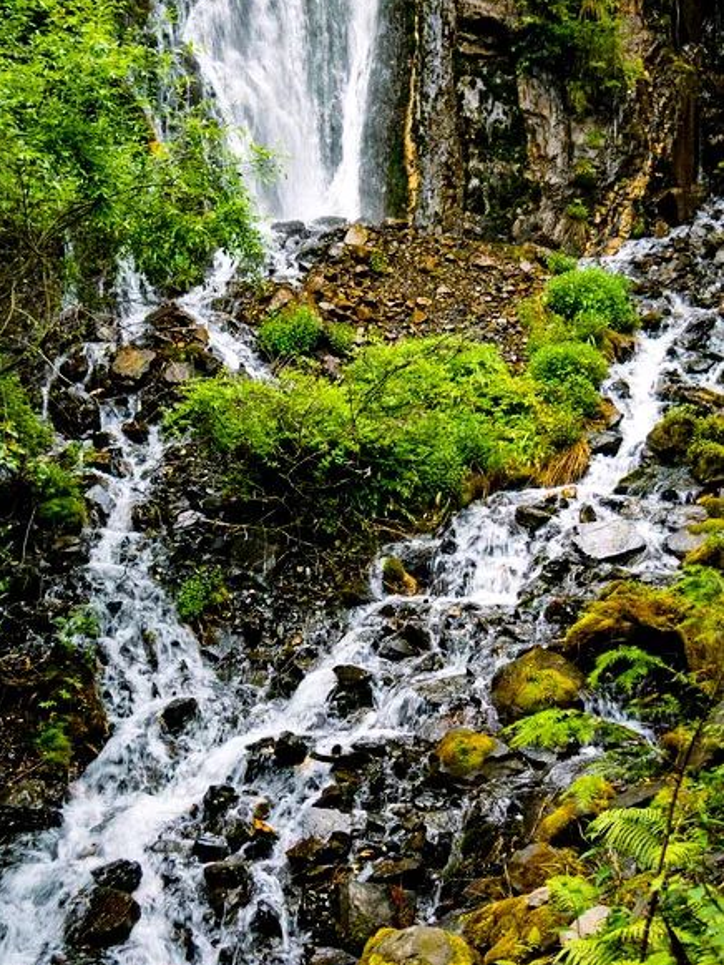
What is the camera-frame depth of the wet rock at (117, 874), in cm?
557.4
